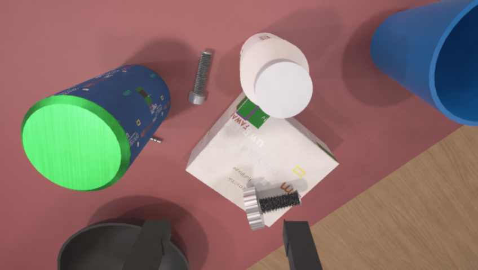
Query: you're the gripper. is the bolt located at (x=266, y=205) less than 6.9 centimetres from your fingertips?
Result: nope
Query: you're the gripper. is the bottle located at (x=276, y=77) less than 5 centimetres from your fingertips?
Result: nope
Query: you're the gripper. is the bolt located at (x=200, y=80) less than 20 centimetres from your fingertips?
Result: yep
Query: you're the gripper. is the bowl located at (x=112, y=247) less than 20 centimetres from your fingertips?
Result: nope
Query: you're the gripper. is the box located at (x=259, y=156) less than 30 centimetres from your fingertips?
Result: yep
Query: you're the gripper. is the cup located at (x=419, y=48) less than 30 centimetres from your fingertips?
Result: yep
